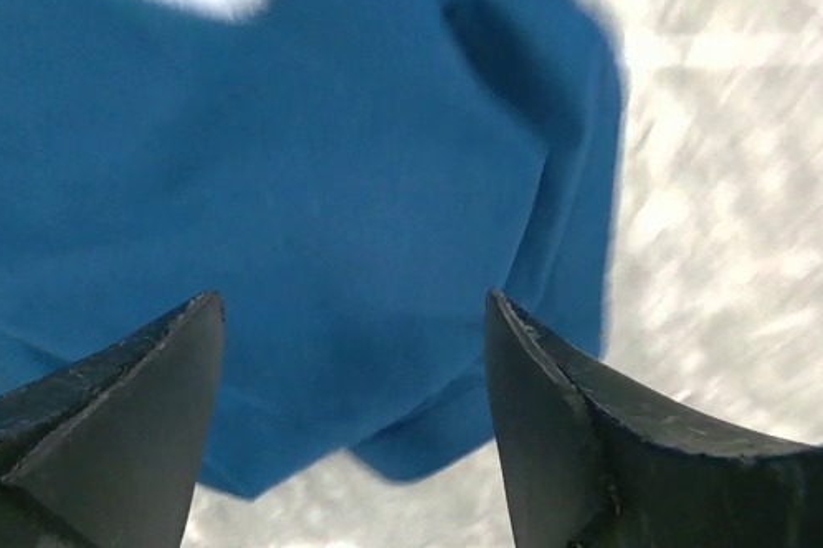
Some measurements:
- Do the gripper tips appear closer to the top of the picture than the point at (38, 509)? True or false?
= true
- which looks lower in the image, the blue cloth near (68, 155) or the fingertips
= the fingertips
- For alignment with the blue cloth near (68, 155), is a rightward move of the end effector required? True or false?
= false
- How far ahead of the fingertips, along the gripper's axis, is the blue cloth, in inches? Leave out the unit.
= 2.6
